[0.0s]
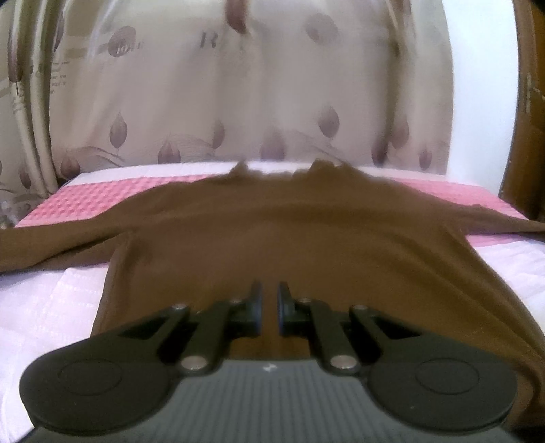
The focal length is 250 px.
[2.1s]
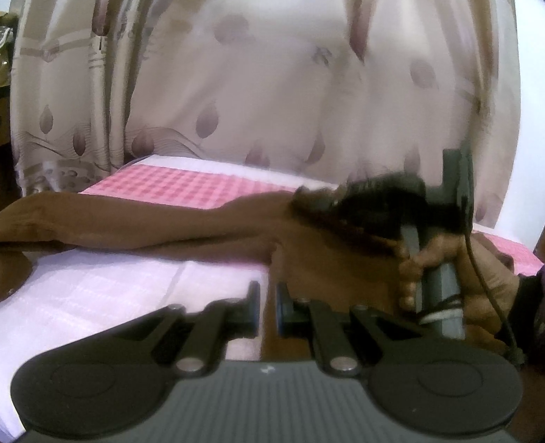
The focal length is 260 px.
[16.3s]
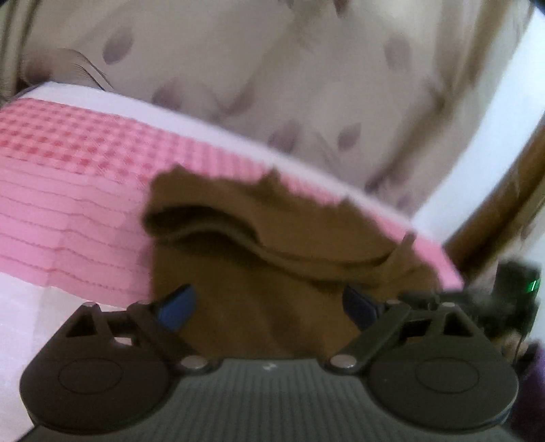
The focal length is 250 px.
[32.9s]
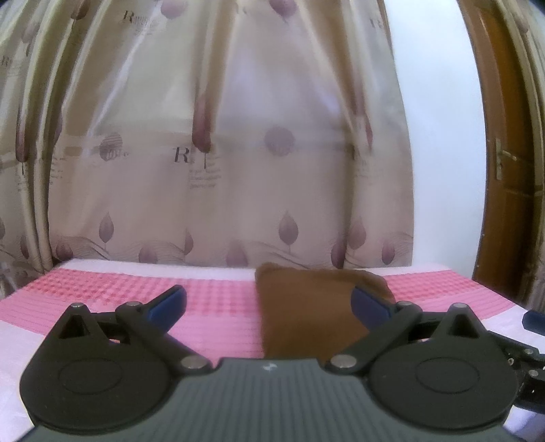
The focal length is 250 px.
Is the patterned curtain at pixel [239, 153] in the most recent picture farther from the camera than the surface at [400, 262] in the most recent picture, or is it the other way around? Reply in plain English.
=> My answer is the surface at [400, 262] in the most recent picture.
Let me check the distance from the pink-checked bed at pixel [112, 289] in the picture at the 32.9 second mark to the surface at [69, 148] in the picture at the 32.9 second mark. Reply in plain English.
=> Looks like 15.5 inches.
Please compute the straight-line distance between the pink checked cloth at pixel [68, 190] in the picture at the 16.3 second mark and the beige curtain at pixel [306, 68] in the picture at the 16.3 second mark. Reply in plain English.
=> That's roughly 16.5 inches.
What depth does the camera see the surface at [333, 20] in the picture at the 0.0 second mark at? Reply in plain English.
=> About 17.0 inches from the camera.
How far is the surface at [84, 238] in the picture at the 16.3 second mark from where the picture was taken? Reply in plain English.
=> It's 6.5 inches away.
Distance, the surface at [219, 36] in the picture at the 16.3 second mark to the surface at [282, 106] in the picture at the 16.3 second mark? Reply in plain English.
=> approx 7.1 inches
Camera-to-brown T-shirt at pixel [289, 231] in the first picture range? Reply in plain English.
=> I'd say 12.2 inches.
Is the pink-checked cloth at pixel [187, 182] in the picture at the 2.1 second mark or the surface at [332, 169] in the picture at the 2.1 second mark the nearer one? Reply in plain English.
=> The pink-checked cloth at pixel [187, 182] in the picture at the 2.1 second mark, by the look of it.
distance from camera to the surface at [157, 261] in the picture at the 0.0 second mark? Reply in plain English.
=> About 9.7 inches.
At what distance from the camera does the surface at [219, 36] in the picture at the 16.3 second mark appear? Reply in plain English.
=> It's 13.2 inches away.
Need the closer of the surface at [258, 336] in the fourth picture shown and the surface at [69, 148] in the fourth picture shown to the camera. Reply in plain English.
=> The surface at [258, 336] in the fourth picture shown is closer.
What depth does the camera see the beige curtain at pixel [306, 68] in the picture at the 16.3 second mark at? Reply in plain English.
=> It's about 15.8 inches away.
